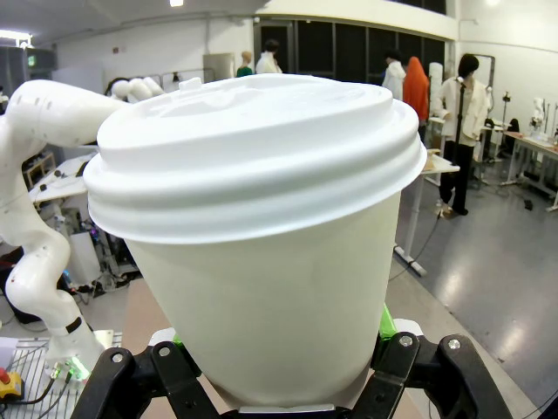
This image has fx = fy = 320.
Is the spot at pixel [290, 24] less than 3.2 meters out from the lens?
a) Yes
b) No
b)

which is nearer, the spot at pixel [76, 30] or the spot at pixel [477, 43]
a) the spot at pixel [76, 30]
b) the spot at pixel [477, 43]
a)

What's the distance to the spot at pixel [333, 54] from the camera position?
a) 5.47 meters
b) 7.83 meters
c) 3.82 meters
a)

At what distance from the camera does the spot at pixel [520, 381] appear?
a) 0.35 meters
b) 1.27 meters
c) 0.66 meters
d) 0.18 meters
b)

What depth does the camera see the spot at pixel [446, 157] at?
a) 2.86 meters
b) 1.78 meters
a)

